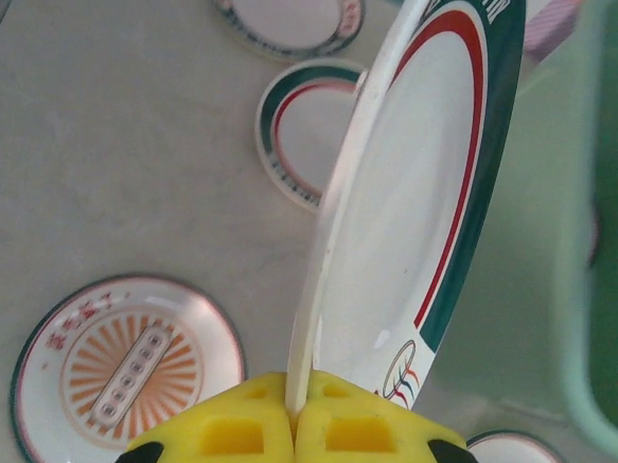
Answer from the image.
Relative to the camera, the spot at [252, 317] sits at a depth of 15.1 inches.
The spot at [152, 242] appears at a camera distance of 14.7 inches.
Relative to the camera, the spot at [207, 52] sits at a depth of 17.4 inches.
The distance from the spot at [207, 52] to the spot at [81, 301] is 11.1 inches.
